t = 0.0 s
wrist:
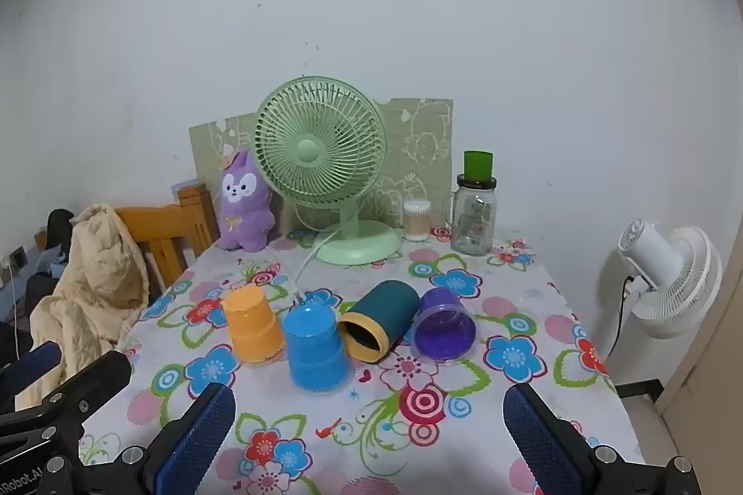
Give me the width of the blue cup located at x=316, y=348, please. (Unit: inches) I'd put it at 2.2 inches.
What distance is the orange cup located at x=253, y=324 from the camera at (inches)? Looks like 13.5 inches.
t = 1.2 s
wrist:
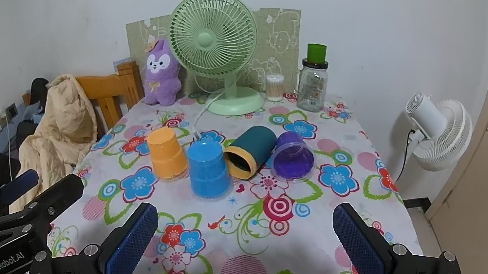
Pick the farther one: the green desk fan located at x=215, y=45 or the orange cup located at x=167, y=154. The green desk fan sits farther back.
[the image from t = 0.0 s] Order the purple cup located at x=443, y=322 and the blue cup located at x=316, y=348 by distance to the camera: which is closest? the blue cup
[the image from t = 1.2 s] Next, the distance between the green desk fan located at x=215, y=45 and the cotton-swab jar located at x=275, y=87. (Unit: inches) It comes to 9.7 inches.
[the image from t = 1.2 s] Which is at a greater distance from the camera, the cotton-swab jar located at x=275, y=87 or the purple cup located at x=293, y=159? The farther one is the cotton-swab jar.
